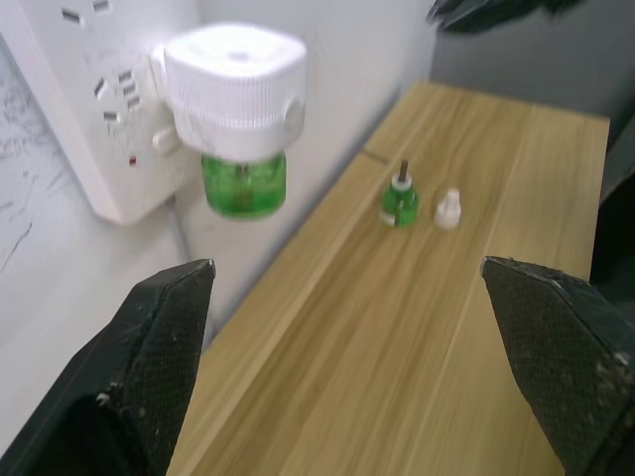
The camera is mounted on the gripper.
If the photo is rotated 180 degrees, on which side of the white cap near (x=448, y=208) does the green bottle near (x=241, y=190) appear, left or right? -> right
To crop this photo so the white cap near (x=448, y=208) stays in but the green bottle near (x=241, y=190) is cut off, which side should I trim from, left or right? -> left
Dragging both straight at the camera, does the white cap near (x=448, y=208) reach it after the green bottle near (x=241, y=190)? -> yes
